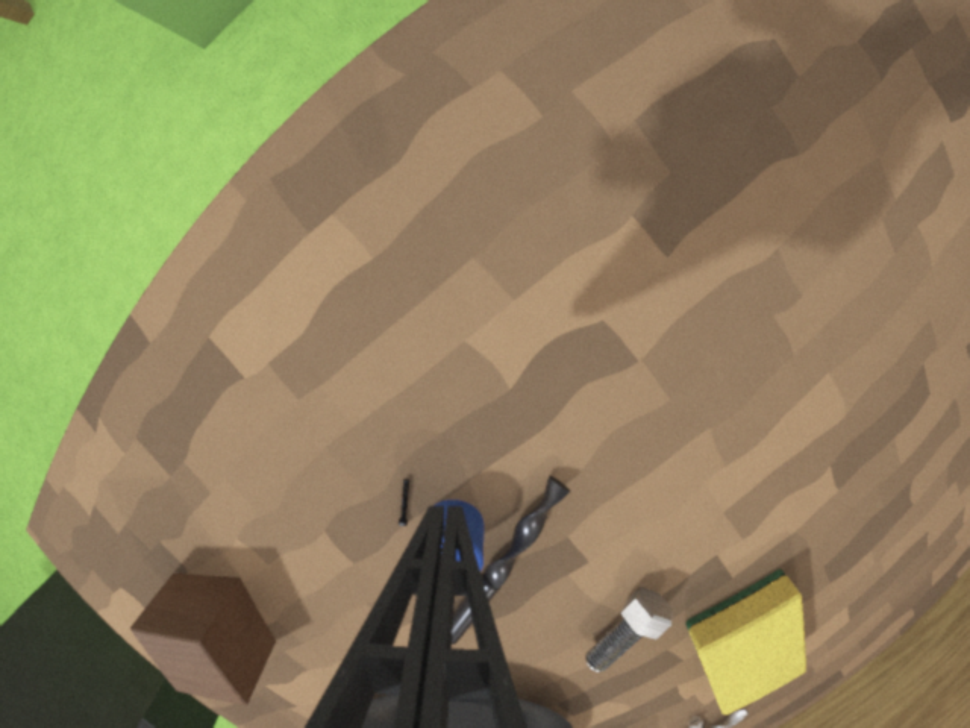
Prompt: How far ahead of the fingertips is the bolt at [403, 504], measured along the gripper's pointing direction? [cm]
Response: ~7.0 cm.

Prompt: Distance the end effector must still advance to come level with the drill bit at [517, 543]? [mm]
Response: ~64 mm.

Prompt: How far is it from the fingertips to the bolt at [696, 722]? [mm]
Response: ~327 mm.

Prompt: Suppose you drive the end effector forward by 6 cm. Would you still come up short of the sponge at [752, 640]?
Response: No.

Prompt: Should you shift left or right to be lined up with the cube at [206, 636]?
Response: Left.

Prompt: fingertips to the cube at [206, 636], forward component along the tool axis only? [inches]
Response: ~0.9 in.

